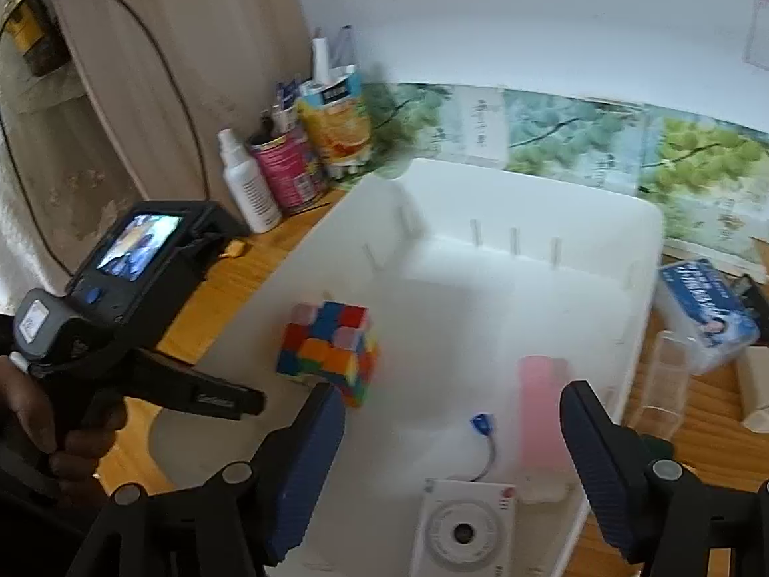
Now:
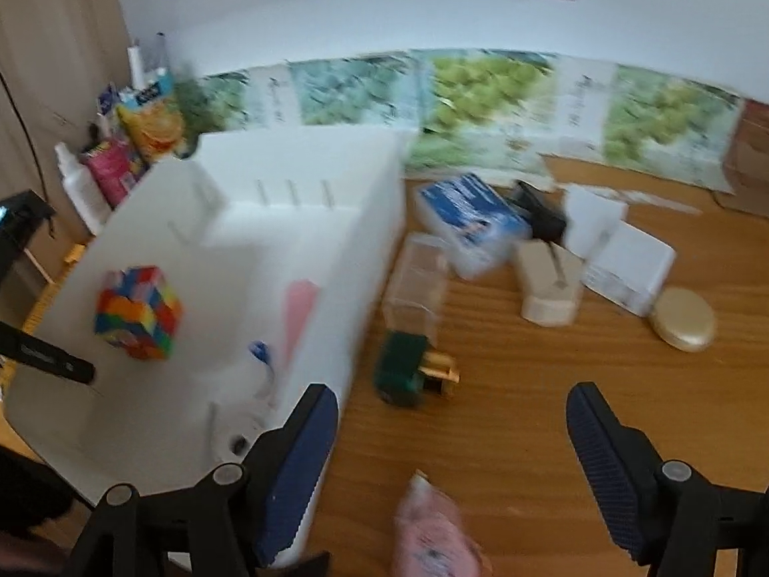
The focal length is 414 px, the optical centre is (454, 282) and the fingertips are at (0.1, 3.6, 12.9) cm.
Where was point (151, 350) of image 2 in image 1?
[344, 398]
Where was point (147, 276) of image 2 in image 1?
[353, 319]
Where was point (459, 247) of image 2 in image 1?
[700, 346]
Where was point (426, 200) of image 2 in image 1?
[667, 284]
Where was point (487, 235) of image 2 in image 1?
[725, 336]
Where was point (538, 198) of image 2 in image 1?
[763, 296]
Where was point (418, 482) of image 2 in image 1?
out of view
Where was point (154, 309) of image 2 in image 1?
[358, 358]
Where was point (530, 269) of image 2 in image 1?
[758, 379]
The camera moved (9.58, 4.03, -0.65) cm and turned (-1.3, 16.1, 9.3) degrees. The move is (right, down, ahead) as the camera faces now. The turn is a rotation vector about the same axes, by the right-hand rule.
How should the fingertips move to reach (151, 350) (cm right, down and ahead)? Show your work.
In image 1: (344, 398)
Lens distortion: too large to triangulate
Depth ≈ 25.3 cm
Right of the camera ≈ -23.4 cm
Down from the camera ≈ 5.3 cm
From the fingertips = (right, down, depth) − fingertips = (-23.4, 5.3, 25.3) − (0.1, 3.6, 12.9) = (-23.5, 1.7, 12.4) cm
Between the fingers? no
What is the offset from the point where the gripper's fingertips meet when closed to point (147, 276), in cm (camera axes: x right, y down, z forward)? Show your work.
In image 1: (353, 319)
Lens distortion: too large to triangulate
Depth ≈ 25.1 cm
Right of the camera ≈ -23.3 cm
Down from the camera ≈ -0.5 cm
From the fingertips = (right, down, depth) − fingertips = (-23.3, -0.5, 25.1) − (0.1, 3.6, 12.9) = (-23.4, -4.1, 12.2) cm
Between the fingers? no
